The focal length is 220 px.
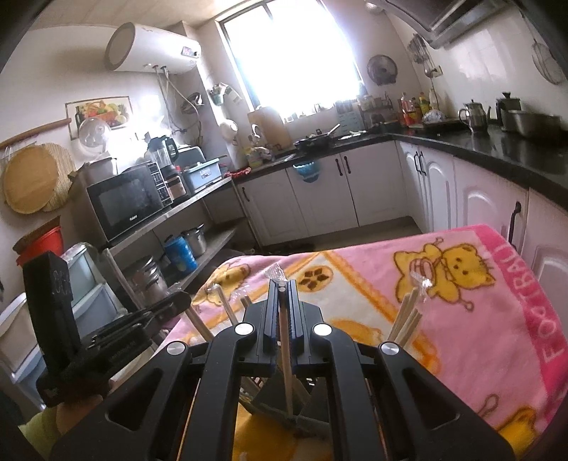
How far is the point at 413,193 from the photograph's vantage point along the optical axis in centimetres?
119.7

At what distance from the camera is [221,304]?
499mm

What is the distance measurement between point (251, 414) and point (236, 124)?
2.21 metres

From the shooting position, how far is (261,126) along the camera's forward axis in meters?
1.90

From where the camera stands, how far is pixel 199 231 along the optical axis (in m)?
1.27

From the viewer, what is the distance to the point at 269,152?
72.19 inches

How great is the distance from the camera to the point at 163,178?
3.433 feet

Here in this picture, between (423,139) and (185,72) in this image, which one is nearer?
(423,139)

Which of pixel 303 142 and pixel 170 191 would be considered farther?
pixel 303 142

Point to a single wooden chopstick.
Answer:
(286, 348)

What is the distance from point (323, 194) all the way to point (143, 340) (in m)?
1.52

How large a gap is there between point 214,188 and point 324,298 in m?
1.25

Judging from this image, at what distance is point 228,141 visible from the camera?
6.065ft

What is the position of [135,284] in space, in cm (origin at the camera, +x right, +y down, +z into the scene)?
(-64.4, 22.8, 78.5)

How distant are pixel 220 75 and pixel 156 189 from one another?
62.97 inches

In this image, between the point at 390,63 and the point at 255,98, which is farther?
the point at 255,98

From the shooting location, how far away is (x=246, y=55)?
170.6 cm

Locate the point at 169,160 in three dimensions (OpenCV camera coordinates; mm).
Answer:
(-662, -428, 1117)
